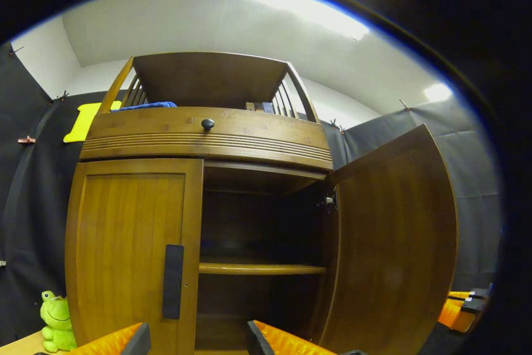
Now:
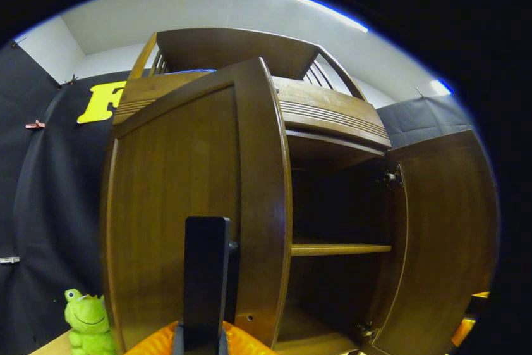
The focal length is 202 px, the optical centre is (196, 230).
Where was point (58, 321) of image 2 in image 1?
[35, 319]
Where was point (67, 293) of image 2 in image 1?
[43, 294]
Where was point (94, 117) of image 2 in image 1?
[78, 137]
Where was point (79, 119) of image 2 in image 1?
[65, 138]
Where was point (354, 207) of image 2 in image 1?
[301, 229]
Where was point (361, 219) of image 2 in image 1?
[305, 240]
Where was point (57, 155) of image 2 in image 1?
[44, 171]
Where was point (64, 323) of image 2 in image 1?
[39, 320]
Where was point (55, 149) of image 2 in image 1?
[43, 165]
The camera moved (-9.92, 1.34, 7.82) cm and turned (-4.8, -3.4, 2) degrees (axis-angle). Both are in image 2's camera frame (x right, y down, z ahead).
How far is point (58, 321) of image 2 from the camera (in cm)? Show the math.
Match in image 1: (35, 319)
Lens distortion: too large to triangulate
Depth ≈ 76.6 cm
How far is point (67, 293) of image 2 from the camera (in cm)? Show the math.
Match in image 1: (43, 294)
Lens distortion: too large to triangulate
Depth ≈ 44.8 cm
